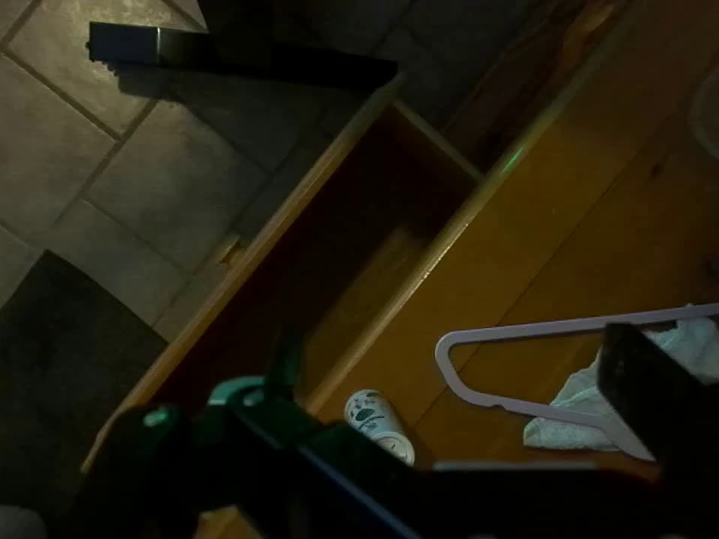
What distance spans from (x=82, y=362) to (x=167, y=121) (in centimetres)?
60.5

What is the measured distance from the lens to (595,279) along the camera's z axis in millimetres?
499

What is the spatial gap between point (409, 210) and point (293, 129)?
648 millimetres

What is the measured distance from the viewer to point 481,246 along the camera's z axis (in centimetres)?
48.0

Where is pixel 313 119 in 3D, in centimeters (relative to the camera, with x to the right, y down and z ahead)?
(-10.8, -35.0, 128.0)

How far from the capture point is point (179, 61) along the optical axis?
115.1cm

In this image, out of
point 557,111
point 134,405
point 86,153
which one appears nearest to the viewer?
point 557,111

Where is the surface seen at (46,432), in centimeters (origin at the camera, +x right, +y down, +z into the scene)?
(-75.4, 39.3, 131.2)

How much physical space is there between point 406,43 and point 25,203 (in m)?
0.936

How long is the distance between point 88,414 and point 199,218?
1.795 feet

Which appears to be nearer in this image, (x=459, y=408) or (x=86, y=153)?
(x=459, y=408)

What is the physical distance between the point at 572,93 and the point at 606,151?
0.058 meters

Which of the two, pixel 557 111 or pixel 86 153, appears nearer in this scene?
pixel 557 111

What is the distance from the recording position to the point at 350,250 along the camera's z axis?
0.722m

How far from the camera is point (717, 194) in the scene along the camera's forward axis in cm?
50.4

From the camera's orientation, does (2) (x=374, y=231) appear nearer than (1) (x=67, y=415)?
Yes

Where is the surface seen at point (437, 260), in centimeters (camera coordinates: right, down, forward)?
(6.7, -0.7, 47.8)

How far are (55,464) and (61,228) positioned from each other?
57.7 cm

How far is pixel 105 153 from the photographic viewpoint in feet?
4.056

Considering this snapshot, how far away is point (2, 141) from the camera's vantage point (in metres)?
1.209

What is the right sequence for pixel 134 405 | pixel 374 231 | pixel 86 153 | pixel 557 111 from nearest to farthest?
pixel 557 111 < pixel 134 405 < pixel 374 231 < pixel 86 153

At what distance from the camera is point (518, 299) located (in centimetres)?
49.1

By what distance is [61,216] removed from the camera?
1.246 meters
